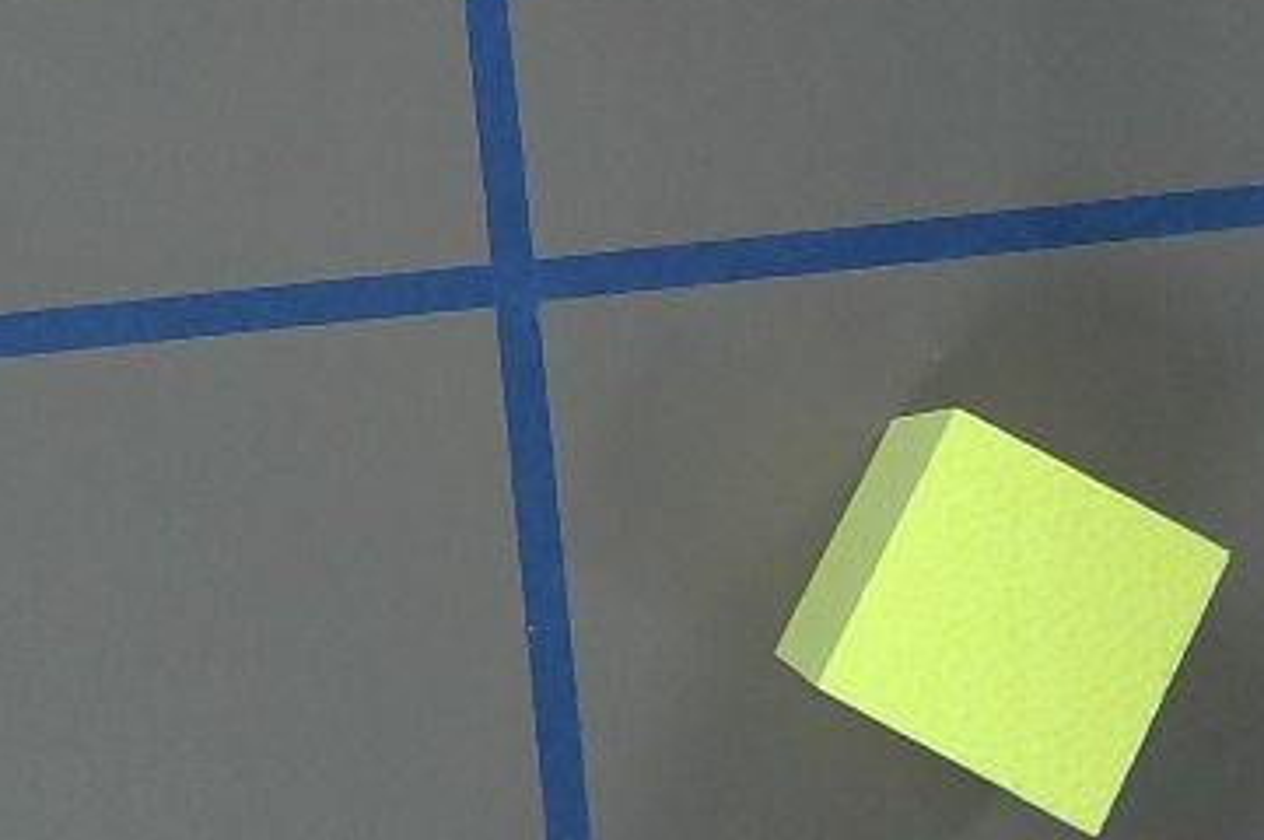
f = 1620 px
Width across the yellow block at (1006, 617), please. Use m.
Best guess: 0.075 m.

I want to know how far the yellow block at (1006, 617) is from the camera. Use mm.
The camera is 311 mm from the yellow block at (1006, 617).

